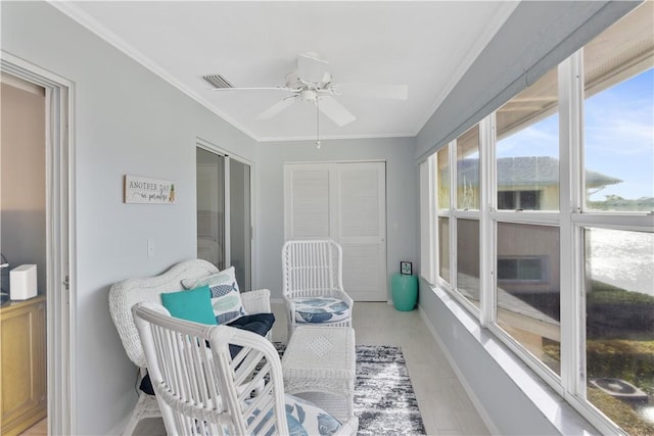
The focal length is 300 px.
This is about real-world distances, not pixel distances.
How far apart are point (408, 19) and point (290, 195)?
10.7 feet

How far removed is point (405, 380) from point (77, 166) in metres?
2.66

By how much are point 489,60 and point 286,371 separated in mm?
2195

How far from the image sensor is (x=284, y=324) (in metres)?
3.71

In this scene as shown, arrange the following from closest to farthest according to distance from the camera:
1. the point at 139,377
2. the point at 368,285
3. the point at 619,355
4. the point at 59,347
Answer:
the point at 619,355
the point at 59,347
the point at 139,377
the point at 368,285

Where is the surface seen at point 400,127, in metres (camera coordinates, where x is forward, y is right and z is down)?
(4.01, 0.96, -1.20)

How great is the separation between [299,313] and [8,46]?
245cm

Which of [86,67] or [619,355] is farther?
[86,67]

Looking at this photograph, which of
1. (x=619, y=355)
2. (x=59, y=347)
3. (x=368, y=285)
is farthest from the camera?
(x=368, y=285)

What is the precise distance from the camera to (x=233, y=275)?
2705mm

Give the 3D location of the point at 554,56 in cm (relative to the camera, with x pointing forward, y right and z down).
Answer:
(116, 87, -62)

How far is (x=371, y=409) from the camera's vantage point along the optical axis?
6.88 ft

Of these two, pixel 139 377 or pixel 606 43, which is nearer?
pixel 606 43

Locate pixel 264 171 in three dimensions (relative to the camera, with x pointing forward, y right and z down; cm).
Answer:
(465, -96, -72)

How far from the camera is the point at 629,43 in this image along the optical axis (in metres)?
1.04

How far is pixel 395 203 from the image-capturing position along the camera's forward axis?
14.8 ft

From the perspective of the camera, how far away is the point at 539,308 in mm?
1607

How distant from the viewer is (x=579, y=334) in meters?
1.29

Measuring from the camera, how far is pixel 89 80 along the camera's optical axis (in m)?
1.72

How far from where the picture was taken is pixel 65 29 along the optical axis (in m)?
1.57

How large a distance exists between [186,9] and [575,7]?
5.63 ft

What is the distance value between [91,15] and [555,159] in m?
2.50

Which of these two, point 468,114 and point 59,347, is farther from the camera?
point 468,114
